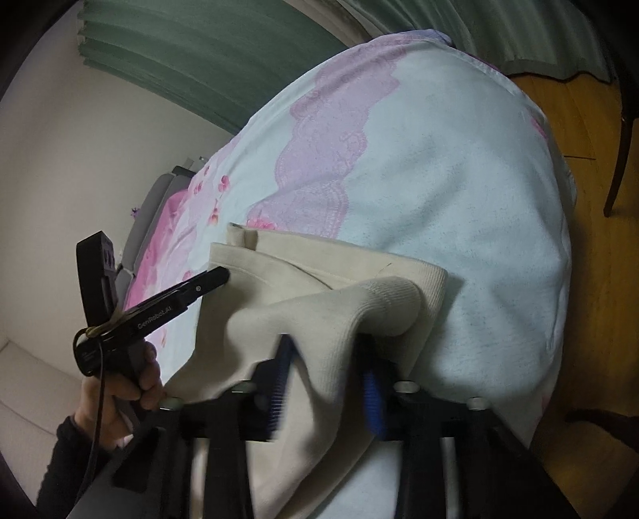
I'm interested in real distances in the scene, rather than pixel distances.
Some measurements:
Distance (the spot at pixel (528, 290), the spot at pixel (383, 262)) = 8.7 centimetres
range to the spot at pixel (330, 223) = 17.9 centimetres
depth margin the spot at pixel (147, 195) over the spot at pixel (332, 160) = 143.3 centimetres
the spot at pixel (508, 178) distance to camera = 11.3 centimetres
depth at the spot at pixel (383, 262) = 13.1 centimetres
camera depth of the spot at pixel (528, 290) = 9.9 centimetres
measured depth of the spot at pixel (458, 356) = 10.1 centimetres
